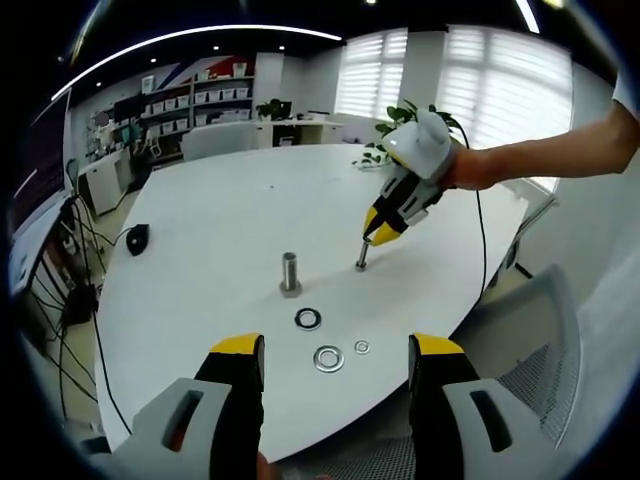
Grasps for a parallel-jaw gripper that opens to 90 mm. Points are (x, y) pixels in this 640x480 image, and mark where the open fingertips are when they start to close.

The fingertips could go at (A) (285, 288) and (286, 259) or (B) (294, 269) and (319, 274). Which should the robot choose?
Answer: A

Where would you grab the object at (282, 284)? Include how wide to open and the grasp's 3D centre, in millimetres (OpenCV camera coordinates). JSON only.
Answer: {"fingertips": [[271, 272], [308, 273]], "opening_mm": 52, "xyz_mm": [-55, 40, 289]}

